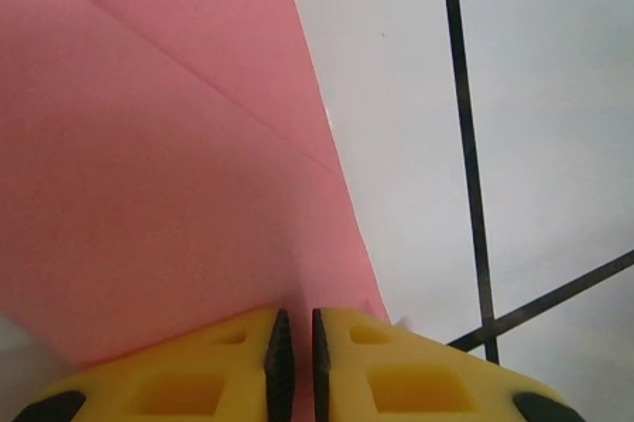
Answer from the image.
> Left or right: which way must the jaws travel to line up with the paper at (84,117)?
left
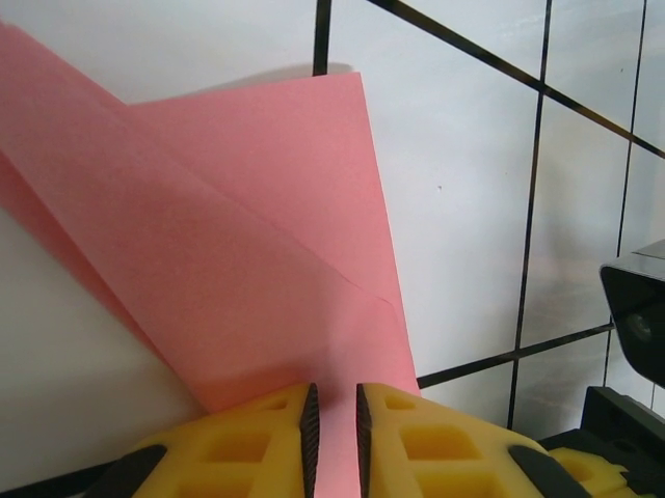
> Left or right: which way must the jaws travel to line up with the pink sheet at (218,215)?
left
